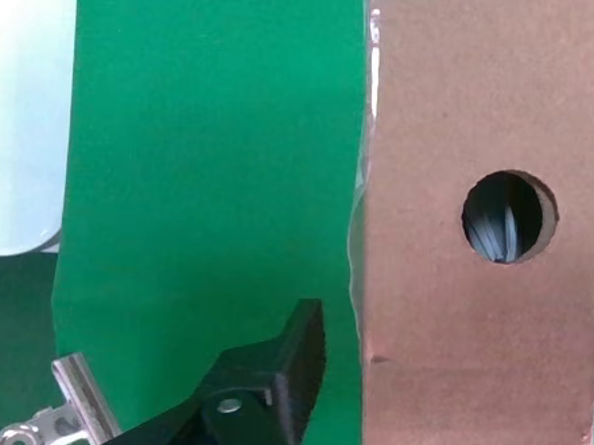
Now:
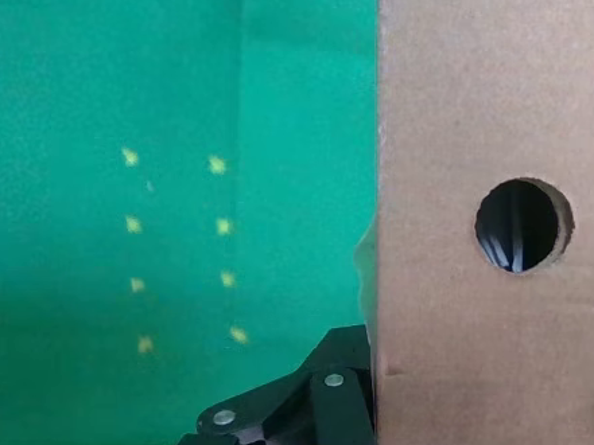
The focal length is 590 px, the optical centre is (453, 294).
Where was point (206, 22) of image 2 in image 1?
out of view
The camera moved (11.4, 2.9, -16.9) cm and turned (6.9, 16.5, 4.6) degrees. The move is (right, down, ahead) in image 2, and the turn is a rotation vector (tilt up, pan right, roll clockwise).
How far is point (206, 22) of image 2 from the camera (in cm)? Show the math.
Match in image 1: out of view, so can't triangulate
Depth by eye ~ 49.9 cm
